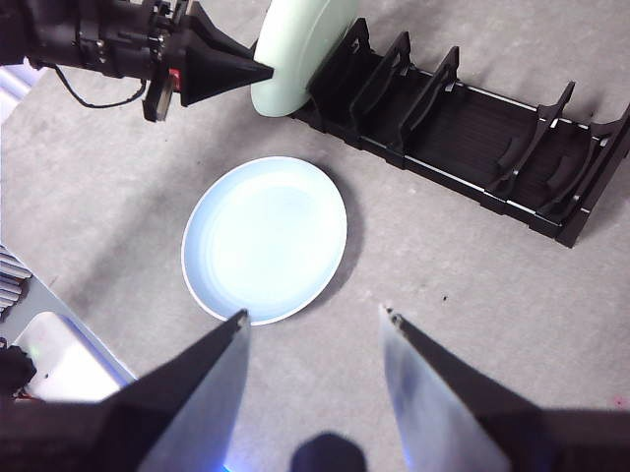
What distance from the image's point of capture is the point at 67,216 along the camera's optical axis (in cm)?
63.1

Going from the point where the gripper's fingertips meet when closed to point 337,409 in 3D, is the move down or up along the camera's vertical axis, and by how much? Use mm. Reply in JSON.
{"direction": "down", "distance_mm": 142}

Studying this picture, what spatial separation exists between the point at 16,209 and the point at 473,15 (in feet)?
2.284

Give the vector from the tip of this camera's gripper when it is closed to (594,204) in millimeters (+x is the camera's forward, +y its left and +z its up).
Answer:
(216, -213, 50)

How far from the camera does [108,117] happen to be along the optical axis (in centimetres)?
68.2

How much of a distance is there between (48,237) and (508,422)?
0.697 meters

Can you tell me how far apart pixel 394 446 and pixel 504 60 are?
16.84 inches

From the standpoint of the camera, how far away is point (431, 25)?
0.557 meters

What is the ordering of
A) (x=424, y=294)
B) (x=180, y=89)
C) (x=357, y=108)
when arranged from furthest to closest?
(x=357, y=108) → (x=424, y=294) → (x=180, y=89)

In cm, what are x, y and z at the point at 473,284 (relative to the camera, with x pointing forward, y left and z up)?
(42.8, -14.5, -4.8)

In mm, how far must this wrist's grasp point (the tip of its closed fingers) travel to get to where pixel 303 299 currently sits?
334

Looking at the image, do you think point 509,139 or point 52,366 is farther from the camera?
point 52,366

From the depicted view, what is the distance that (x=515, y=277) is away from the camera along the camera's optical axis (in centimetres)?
41.9

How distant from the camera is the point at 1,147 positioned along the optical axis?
737mm

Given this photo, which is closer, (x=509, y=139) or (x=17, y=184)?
(x=509, y=139)

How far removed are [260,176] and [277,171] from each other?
2.3 cm

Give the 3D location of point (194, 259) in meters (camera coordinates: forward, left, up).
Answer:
(0.514, 0.149, -0.029)

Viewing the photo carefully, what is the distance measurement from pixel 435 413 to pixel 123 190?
61.2cm

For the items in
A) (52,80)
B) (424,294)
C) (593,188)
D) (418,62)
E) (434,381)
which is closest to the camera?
(434,381)

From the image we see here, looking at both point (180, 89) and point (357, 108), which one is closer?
point (180, 89)

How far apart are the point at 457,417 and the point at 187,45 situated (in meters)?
0.368

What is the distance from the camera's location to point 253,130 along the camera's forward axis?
58.7 centimetres

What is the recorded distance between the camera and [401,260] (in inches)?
18.11

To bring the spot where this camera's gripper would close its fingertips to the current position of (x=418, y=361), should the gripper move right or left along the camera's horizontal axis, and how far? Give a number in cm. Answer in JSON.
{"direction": "right", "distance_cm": 2.1}

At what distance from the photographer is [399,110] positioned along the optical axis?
51.4cm

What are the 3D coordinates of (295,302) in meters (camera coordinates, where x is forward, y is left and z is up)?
(0.470, 0.029, -0.072)

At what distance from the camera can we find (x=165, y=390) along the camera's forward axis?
83 mm
